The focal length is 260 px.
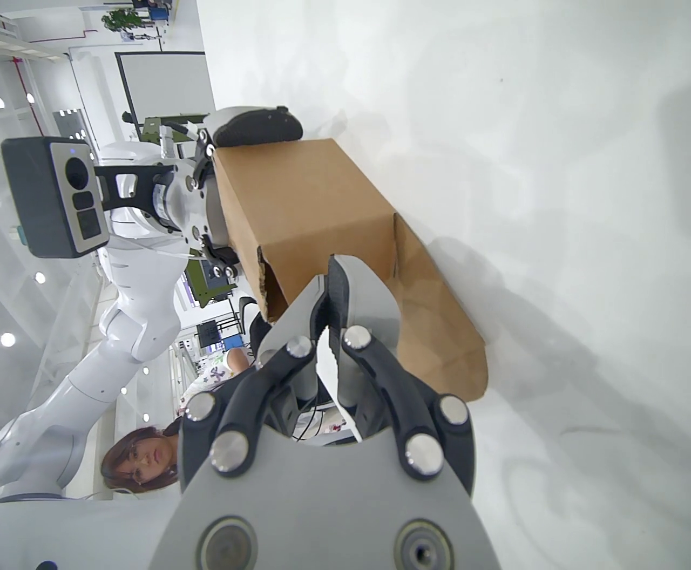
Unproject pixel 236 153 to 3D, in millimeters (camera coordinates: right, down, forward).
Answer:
(-60, -67, 150)

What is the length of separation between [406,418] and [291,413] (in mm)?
38

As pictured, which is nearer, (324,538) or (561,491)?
(324,538)

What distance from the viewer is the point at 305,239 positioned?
12.6 cm

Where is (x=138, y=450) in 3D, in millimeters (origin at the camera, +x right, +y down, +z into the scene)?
(-658, 606, 782)

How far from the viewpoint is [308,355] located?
81 mm

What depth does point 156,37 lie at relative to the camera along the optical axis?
3.827 m

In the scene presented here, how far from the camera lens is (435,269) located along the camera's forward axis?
132 millimetres

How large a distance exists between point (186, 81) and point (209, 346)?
16.703 feet

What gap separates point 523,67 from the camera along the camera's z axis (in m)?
0.075

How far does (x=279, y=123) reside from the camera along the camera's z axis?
15.3 centimetres

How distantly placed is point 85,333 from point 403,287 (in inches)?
270.07

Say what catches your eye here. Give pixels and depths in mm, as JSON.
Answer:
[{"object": "carton", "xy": [301, 206], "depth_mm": 135}]

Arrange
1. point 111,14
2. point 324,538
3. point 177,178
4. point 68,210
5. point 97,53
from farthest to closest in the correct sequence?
1. point 97,53
2. point 111,14
3. point 177,178
4. point 68,210
5. point 324,538

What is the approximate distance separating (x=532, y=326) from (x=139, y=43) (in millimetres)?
6466

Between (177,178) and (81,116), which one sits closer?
(177,178)

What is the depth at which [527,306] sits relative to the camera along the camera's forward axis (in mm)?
97

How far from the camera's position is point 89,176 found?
0.483 ft
